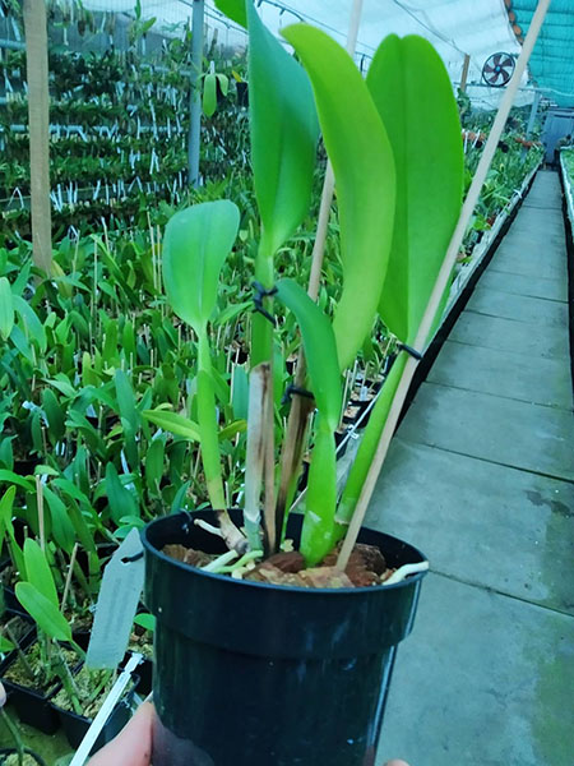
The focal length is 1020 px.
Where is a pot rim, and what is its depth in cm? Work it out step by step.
Position in the image: (272, 586)
Endpoints: (144, 548), (415, 584)
Size in pixels = √((415 - 144)² + (584 - 548)²) = 273 px
Physical size ≈ 12.2 cm
Depth = focal length · physical size / size in pixels = 1020 · 12.2 / 273 = 45.6 cm
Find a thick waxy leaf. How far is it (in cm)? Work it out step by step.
Position in the image: (352, 180)
Endpoints: (327, 35), (352, 359)
Size in pixels = √((352 - 327)² + (359 - 35)²) = 325 px
Physical size ≈ 14.4 cm
Depth = focal length · physical size / size in pixels = 1020 · 14.4 / 325 = 45.2 cm
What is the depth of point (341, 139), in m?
0.446
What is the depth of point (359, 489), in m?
0.503
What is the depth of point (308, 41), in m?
0.422
